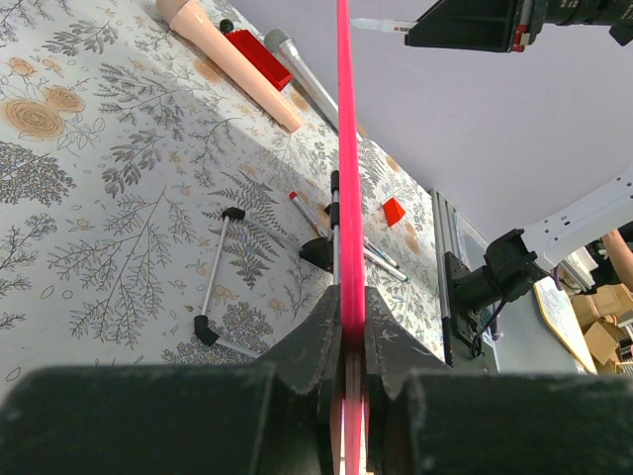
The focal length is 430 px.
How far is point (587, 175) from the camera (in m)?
0.916
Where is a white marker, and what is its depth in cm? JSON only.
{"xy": [382, 25], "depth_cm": 35.3}
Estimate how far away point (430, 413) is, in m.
0.032
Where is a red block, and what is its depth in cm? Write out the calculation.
Position in the image: (241, 39)
Opposite edges: (234, 31), (286, 83)
Size in pixels = √((286 − 234)² + (83 − 31)²) = 74 px
True size ≈ 10.1 cm
Distance = focal length × true size ÷ size in pixels = 430 × 10.1 ÷ 74 = 58.7 cm
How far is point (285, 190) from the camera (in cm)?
53.7
